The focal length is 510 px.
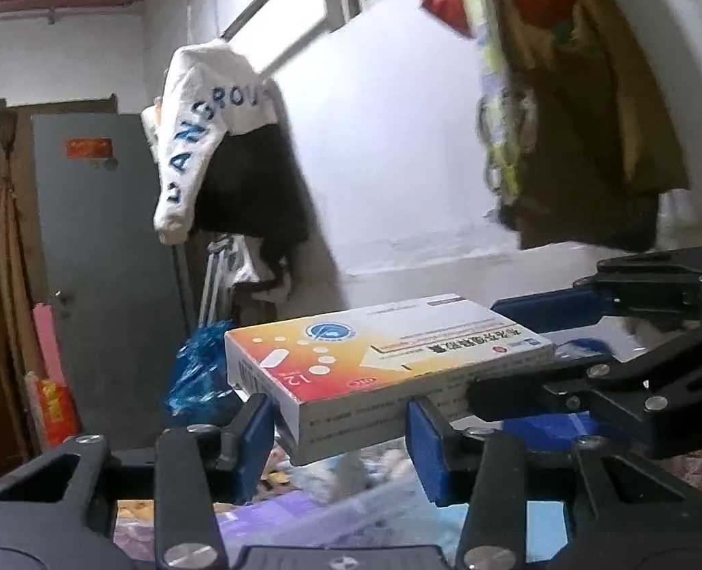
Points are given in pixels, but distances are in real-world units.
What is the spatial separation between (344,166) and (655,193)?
35.38 inches

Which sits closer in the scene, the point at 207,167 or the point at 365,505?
the point at 365,505

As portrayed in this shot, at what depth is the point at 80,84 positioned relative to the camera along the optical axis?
2.53 m

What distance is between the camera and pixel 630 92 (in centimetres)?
54.6

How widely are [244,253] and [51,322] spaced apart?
1.43m

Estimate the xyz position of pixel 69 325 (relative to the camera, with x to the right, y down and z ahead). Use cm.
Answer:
(-143.4, 20.2, 229.8)

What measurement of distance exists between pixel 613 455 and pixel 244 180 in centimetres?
139.6

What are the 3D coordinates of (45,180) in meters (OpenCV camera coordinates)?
(-1.570, -0.545, 2.229)

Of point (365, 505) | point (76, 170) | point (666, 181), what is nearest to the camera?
point (365, 505)

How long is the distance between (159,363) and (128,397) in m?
0.26

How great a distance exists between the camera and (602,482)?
79mm

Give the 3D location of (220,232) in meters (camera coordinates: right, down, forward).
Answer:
(-0.363, -0.146, 1.379)

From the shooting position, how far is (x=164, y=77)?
2.45 meters

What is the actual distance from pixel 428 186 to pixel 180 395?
1042mm

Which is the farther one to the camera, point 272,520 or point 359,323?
point 272,520

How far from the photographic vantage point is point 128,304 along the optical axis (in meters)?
2.51

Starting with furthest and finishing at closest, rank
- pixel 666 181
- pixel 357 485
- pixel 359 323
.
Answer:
pixel 666 181
pixel 357 485
pixel 359 323

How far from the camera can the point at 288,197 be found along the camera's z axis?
1485 mm

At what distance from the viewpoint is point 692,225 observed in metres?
0.65

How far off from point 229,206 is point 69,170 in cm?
154.1

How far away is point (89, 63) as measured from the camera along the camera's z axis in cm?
255.7

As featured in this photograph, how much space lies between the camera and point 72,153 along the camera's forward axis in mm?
2323

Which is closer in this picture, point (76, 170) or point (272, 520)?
point (272, 520)
